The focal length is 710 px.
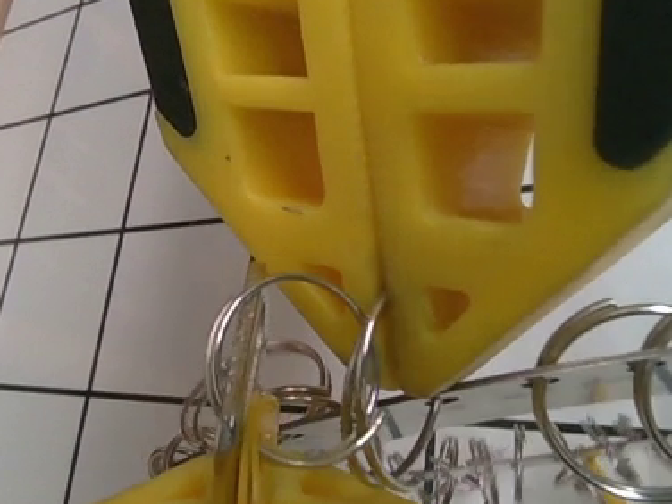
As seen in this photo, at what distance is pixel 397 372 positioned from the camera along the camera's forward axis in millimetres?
76

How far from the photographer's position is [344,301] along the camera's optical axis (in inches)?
2.91

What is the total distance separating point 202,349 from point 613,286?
19.5cm

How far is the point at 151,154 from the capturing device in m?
0.43

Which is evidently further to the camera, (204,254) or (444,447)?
(204,254)

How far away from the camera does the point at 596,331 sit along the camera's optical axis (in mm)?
285

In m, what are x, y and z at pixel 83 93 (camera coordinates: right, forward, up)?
(-0.182, 0.488, 0.114)

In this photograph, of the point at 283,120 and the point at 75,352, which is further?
the point at 75,352

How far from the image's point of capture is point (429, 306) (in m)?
0.07

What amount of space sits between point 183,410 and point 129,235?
0.396ft

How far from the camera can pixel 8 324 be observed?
43.9 cm

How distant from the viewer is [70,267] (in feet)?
1.41

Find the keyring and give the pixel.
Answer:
[540,406]

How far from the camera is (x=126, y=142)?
0.45m

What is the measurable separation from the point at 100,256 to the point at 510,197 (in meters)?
0.38

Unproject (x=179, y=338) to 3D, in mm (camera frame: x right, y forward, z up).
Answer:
(-84, 373, -46)

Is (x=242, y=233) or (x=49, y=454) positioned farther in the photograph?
(x=49, y=454)
